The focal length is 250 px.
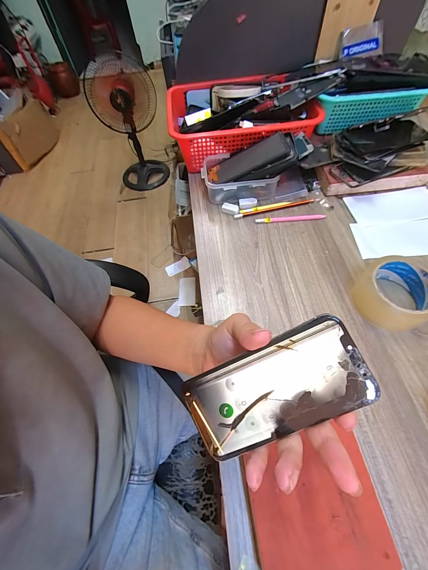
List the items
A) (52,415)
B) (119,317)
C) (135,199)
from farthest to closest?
(135,199)
(119,317)
(52,415)

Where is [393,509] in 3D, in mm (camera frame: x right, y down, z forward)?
(183, 229, 251)

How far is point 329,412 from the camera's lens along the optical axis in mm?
182

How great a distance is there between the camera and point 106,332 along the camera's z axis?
0.38m

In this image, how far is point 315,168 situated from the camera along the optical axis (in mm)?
487

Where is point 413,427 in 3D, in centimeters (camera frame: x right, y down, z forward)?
(23.1, 16.5, 28.6)

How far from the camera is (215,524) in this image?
1.546 ft

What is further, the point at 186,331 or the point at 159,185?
the point at 159,185

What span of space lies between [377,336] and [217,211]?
33.9 centimetres

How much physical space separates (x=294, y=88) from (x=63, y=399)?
0.65m

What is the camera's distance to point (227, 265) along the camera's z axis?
418 mm

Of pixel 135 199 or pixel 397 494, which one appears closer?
pixel 397 494

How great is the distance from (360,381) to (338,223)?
0.35 m

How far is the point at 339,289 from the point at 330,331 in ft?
0.74

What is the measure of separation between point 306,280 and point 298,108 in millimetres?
354

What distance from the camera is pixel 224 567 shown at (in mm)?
393

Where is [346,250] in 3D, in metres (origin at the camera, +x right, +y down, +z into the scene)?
(0.224, -0.058, 0.417)

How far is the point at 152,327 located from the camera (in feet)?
1.16

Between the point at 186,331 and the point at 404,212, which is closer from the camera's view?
the point at 186,331

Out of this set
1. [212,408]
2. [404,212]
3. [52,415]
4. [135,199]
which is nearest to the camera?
[212,408]

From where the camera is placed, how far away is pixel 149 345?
33.9 cm

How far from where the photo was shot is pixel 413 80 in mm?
451
